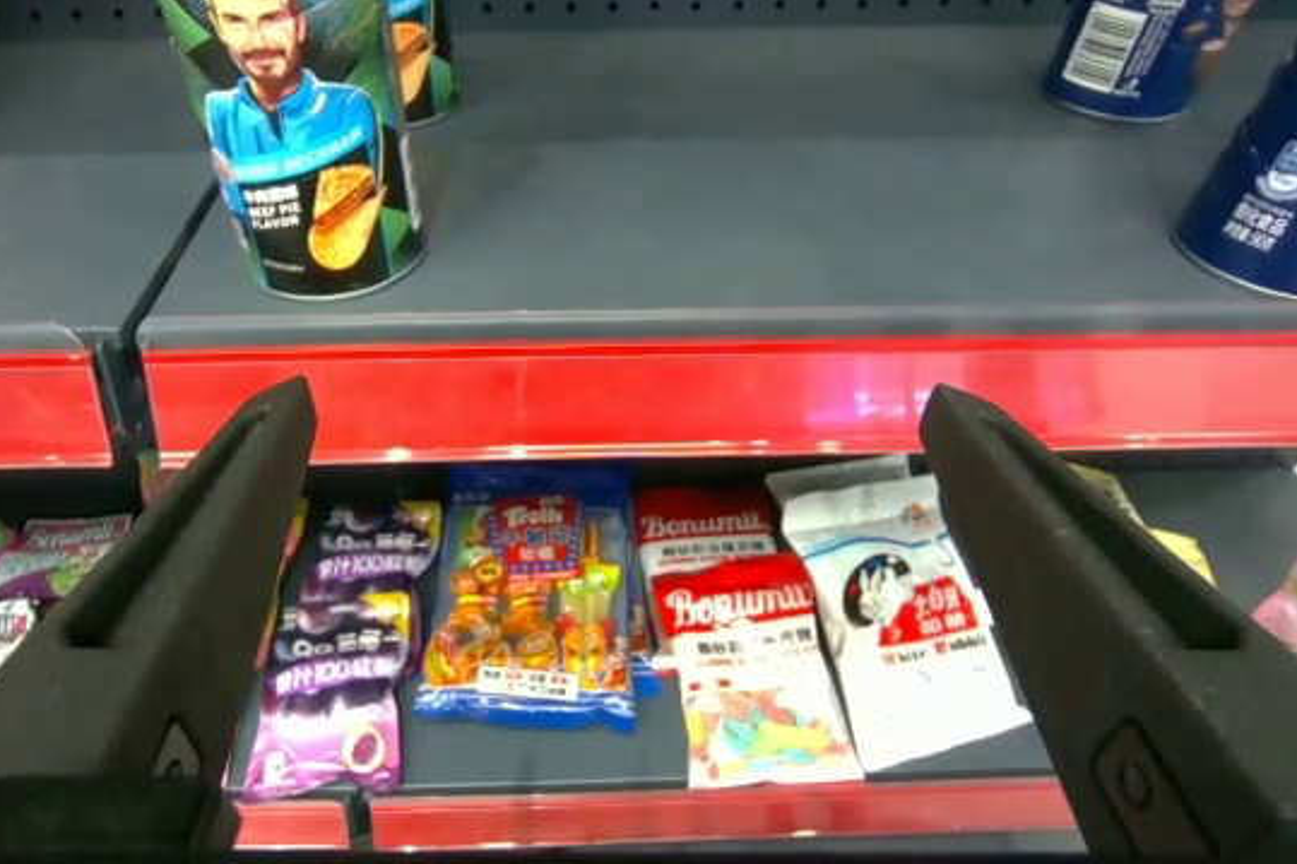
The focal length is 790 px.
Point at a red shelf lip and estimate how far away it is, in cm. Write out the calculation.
Pixel: (1199, 391)
Edge pixels: (739, 340), (741, 453)
Size in the image = √((741 - 739)² + (453 - 340)²) = 113 px
Real size ≈ 3.9 cm
Depth = focal length · real size / size in the image = 790 · 3.9 / 113 = 27.3 cm
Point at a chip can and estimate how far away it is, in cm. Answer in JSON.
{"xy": [285, 56], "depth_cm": 22.0}
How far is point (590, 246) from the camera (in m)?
0.30
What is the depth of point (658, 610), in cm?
62.6
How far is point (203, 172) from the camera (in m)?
0.35
